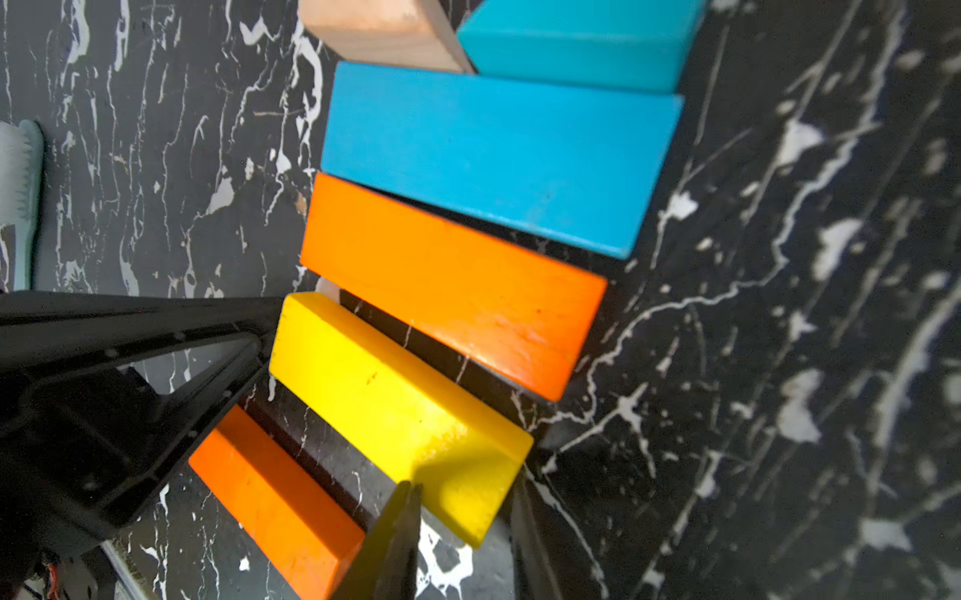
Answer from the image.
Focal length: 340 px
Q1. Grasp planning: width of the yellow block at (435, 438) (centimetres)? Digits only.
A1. 3.0

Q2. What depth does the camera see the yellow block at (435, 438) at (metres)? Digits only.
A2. 0.086

